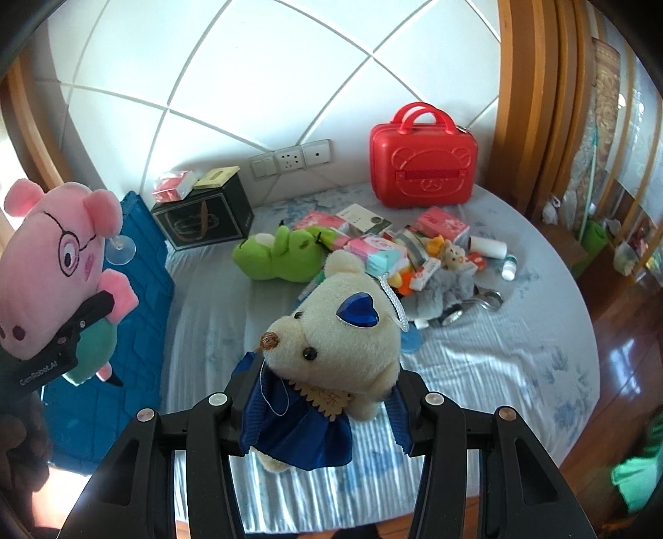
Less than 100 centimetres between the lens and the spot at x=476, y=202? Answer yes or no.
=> yes
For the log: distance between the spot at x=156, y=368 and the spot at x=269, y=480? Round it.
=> ~32 centimetres
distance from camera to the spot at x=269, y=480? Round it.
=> ~32 centimetres
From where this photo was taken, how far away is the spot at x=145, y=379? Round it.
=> ~38 centimetres
